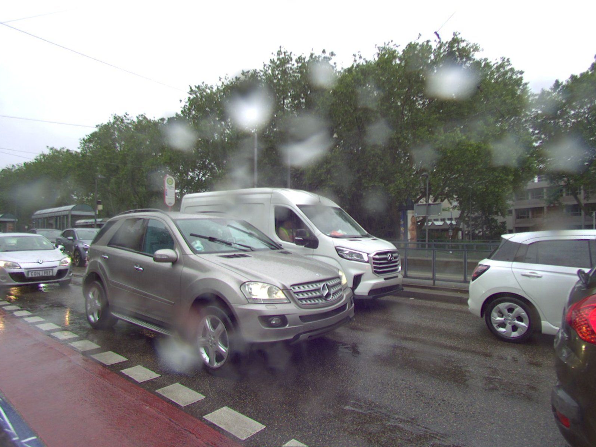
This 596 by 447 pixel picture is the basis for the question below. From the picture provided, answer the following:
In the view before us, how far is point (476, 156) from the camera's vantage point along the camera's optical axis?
30.4 m

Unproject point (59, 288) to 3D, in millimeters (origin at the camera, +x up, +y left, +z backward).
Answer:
(-1674, 6321, -9775)

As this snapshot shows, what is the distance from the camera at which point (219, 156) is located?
49348mm

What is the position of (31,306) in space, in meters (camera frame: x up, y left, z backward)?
(-1.62, 5.38, -7.45)

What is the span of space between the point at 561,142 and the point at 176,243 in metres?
49.8

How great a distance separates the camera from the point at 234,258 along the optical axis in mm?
4148

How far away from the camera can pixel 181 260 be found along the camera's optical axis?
4.36 metres

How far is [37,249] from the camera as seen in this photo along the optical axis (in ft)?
30.2

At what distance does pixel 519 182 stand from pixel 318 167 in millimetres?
17702

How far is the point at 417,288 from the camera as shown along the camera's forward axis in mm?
8807

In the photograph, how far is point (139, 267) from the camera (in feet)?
15.6

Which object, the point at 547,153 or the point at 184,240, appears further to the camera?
the point at 547,153

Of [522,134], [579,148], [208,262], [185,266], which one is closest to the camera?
[208,262]

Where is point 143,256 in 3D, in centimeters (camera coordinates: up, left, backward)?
(-40, 197, -471)

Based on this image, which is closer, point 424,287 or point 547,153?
point 424,287

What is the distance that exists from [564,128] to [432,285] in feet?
148

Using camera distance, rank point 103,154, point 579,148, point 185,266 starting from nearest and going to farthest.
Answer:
point 185,266, point 579,148, point 103,154

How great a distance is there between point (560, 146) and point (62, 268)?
162 feet

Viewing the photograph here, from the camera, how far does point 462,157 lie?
1169 inches

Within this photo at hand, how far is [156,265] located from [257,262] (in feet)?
4.28

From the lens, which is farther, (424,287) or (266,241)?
(424,287)

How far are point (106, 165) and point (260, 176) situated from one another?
89.2ft

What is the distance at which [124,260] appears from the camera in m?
4.94
